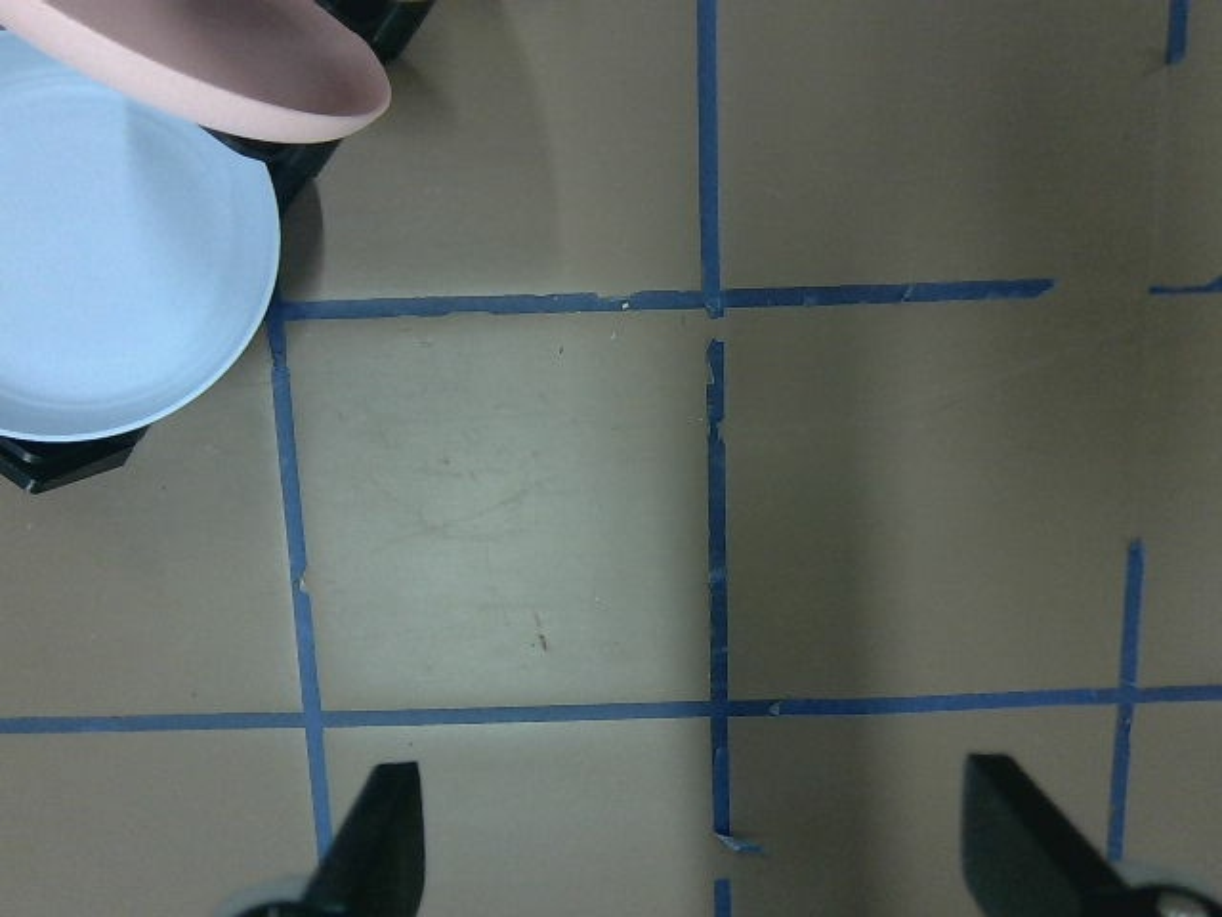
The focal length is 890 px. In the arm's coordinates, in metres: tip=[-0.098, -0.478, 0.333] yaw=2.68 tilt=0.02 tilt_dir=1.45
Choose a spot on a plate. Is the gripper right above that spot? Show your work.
Plate: at (138, 228)
Going straight down, the gripper lands at: (637, 481)
Offset right in the image ~ -0.256 m
Offset up in the image ~ 0.143 m
Image right, in the arm's axes = (cos(yaw), sin(yaw)) = (cos(2.68), sin(2.68)) = (-0.895, 0.445)
Image up, in the arm's axes = (-sin(yaw), cos(yaw)) = (-0.445, -0.895)
Move = offset right * image right + offset up * image up = -0.256 * (-0.895, 0.445) + 0.143 * (-0.445, -0.895) = (0.165, -0.242) m
Target = tip + move = (-0.098, -0.478) + (0.165, -0.242) = (0.067, -0.720) m
Distance to move = sqrt(0.165**2 + (-0.242)**2) = 0.293 m
Lined up (within 0.02 m)? 0.293 >= 0.02, so no
